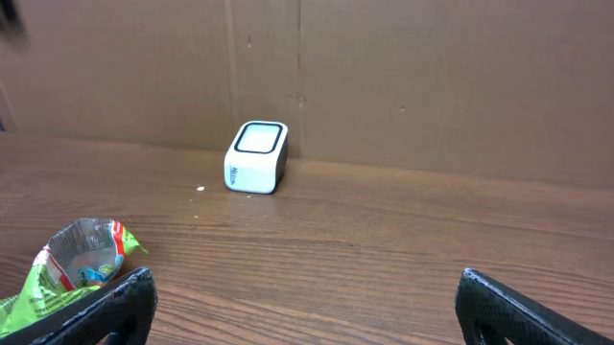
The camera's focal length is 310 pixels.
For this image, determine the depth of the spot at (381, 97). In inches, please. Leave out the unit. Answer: 22.6
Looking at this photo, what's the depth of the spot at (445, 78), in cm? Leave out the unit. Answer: 53.5
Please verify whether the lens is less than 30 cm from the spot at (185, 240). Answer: No.
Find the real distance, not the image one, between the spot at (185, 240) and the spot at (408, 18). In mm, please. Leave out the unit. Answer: 487
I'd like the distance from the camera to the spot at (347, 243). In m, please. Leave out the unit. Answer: 0.404
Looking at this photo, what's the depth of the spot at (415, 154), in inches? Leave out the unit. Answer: 23.7
